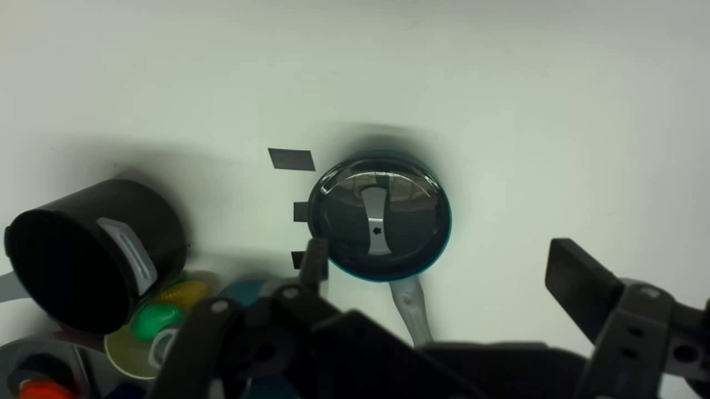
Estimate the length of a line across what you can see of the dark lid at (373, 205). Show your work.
Real size: about 11.4 cm
Endpoints: (342, 161), (420, 272)
Size in pixels = sqrt((420 - 342)^2 + (272 - 161)^2) = 136 px
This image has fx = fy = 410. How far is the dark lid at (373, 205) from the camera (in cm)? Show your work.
Depth = focal length * real size / size in pixels = 410 * 11.4 / 136 = 34.4 cm
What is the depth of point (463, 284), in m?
0.371
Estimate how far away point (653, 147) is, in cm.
30.7
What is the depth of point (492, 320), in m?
0.382
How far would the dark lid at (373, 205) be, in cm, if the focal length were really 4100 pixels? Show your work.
Depth = focal length * real size / size in pixels = 4100 * 11.4 / 136 = 343.7 cm
